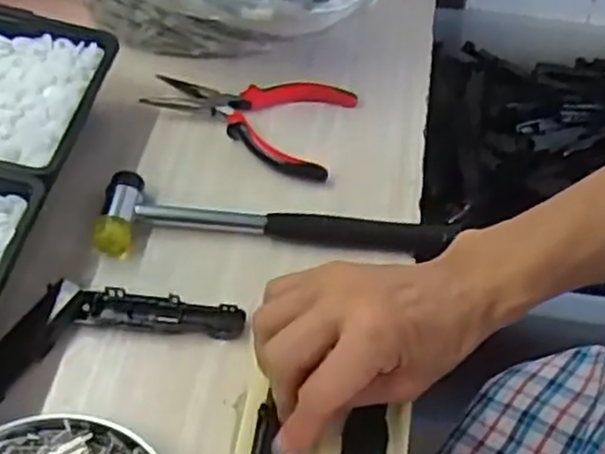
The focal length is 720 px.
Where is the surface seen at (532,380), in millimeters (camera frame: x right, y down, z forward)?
(172, 114, 527)

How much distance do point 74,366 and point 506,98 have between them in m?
0.52

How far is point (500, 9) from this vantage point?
745 mm

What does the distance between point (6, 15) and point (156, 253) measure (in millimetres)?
210

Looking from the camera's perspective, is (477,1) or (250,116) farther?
(477,1)

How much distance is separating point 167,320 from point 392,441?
6.25 inches

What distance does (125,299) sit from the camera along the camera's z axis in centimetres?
45.0

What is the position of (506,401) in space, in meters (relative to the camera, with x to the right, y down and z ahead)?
(0.150, 0.128, 0.521)

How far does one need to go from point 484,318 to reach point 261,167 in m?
0.22

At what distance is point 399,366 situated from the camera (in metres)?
0.35

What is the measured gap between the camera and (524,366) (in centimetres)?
54.1

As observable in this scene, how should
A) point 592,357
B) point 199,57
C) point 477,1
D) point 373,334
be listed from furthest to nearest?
1. point 477,1
2. point 199,57
3. point 592,357
4. point 373,334

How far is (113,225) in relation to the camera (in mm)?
467

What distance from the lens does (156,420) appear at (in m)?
0.41

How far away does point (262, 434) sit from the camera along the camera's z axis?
380 millimetres

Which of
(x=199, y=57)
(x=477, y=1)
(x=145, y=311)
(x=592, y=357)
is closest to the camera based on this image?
(x=145, y=311)

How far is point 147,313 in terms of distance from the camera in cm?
45.3

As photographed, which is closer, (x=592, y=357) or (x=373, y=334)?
(x=373, y=334)

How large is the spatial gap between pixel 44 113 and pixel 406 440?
315 mm

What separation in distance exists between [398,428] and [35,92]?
327mm

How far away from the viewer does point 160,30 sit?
58.4cm

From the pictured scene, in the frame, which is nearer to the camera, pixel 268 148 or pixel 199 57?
pixel 268 148

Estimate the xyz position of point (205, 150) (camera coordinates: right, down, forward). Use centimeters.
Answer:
(-7.2, -5.7, 54.3)
